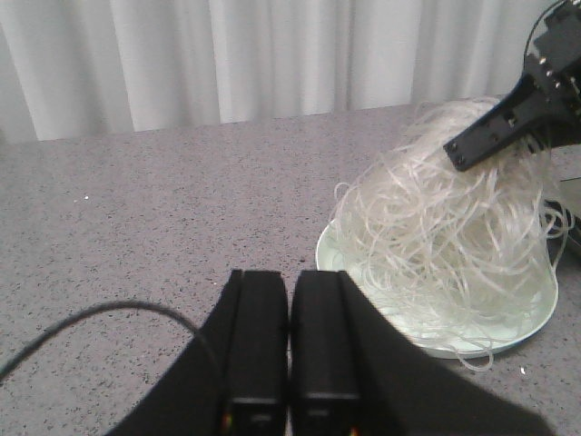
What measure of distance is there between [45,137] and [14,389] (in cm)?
43.6

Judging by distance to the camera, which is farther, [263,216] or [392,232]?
[263,216]

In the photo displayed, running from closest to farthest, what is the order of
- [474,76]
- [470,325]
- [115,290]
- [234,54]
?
[470,325]
[115,290]
[234,54]
[474,76]

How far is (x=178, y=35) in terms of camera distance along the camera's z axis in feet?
2.062

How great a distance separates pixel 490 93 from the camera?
765 mm

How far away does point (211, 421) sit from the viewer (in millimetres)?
61

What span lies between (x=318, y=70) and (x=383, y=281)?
422 millimetres

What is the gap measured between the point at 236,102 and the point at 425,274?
0.441 metres

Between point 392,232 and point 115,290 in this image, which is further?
point 115,290

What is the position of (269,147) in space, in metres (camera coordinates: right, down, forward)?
(-0.030, -0.069, 0.607)

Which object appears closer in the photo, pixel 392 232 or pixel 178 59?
pixel 392 232

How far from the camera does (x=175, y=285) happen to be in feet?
1.233

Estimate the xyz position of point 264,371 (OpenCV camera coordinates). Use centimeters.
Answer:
(-0.5, 3.0, 7.8)

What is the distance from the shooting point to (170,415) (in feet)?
0.201

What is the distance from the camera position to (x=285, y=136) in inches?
25.09

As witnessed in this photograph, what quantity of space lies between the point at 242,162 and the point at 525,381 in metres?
0.389

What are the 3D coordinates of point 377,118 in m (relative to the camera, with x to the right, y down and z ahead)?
(0.132, -0.122, 0.686)

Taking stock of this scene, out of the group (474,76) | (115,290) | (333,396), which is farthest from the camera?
(474,76)

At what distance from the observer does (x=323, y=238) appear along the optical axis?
1.297 feet

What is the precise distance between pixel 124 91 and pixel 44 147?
0.134 m

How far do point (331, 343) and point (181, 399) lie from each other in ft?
0.108

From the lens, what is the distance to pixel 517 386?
28.8 cm

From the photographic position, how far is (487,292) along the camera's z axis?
310mm
